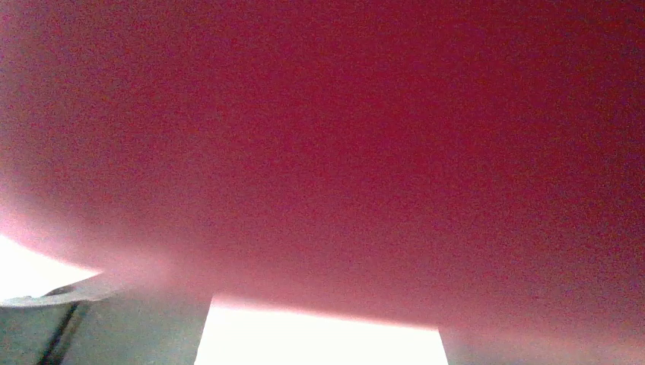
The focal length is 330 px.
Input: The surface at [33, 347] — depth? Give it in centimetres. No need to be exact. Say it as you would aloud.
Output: Five centimetres
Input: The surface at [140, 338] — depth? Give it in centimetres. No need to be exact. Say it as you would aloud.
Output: Eight centimetres
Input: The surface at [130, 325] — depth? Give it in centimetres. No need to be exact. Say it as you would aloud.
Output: Eight centimetres
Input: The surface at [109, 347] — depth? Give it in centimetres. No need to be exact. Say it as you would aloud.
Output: Seven centimetres
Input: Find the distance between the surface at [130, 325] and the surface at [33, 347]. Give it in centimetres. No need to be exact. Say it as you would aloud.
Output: Two centimetres
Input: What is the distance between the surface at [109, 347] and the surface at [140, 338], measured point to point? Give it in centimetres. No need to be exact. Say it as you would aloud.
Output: One centimetre
